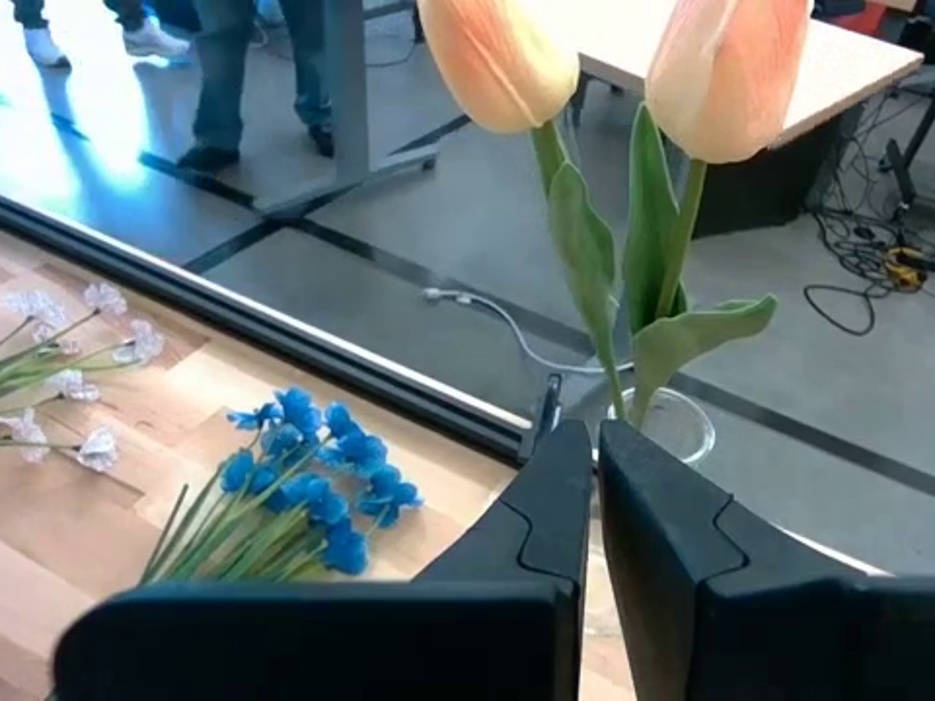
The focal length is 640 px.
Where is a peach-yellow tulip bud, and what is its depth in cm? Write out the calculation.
Pixel: (719, 84)
Edges: (654, 60), (791, 88)
Apparent size = sqrt((791 - 654)**2 + (88 - 60)**2) = 140 px
True size ~ 2.8 cm
Distance from the camera = focal length * true size / apparent size = 640 * 2.8 / 140 = 12.8 cm
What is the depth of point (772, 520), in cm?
142.8
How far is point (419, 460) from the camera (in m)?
0.411
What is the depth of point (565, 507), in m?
0.072
